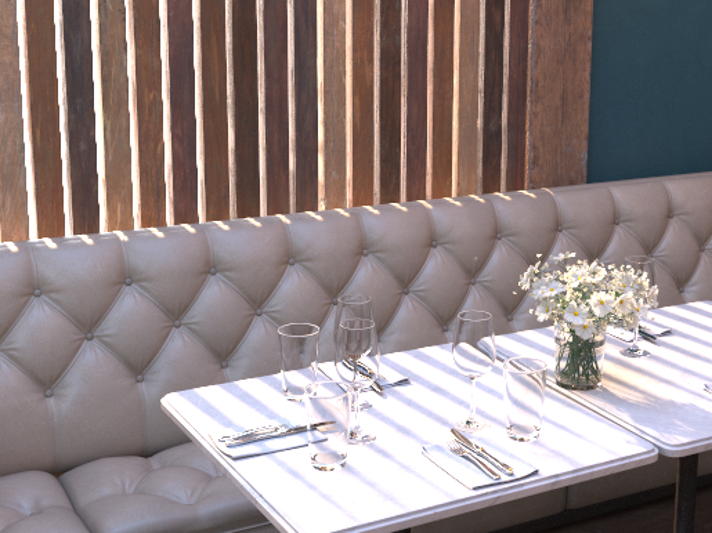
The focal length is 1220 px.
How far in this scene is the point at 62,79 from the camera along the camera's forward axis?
3486mm

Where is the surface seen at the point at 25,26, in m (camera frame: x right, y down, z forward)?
(-0.89, -0.65, 3.39)

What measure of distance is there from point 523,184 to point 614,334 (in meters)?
1.13

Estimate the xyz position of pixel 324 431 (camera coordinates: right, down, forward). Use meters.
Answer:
(-0.06, 0.31, 2.36)

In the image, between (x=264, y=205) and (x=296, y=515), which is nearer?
(x=296, y=515)

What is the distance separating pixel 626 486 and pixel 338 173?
131 cm

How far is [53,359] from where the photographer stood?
333 centimetres

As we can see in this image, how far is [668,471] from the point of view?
369 cm

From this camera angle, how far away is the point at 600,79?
168 inches

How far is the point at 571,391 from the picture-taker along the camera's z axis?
278 cm

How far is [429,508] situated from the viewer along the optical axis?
223cm

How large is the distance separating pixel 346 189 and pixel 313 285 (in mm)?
399

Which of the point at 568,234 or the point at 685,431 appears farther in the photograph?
the point at 568,234

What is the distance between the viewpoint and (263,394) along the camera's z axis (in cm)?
280

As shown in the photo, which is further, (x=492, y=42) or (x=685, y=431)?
(x=492, y=42)

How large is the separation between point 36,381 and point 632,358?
1552mm

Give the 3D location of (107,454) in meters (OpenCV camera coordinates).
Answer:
(-0.66, 0.50, 3.41)

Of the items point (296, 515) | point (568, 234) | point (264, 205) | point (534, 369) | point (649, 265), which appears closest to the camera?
point (296, 515)

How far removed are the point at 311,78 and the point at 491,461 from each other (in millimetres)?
1721

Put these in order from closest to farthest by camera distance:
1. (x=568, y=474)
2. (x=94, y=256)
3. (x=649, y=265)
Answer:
(x=568, y=474) < (x=649, y=265) < (x=94, y=256)

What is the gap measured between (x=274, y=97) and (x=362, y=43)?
0.33 m

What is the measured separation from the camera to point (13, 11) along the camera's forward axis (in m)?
3.35

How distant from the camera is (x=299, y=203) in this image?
12.6ft
